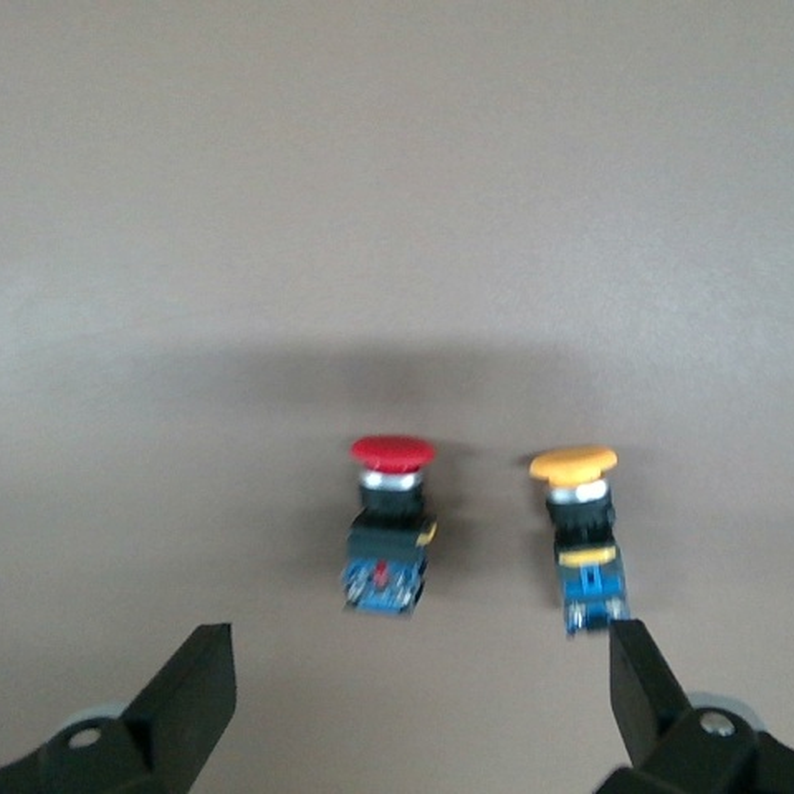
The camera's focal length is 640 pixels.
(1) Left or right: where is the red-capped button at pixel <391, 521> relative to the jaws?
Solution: left
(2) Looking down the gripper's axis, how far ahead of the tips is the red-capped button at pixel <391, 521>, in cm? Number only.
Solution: 13.1
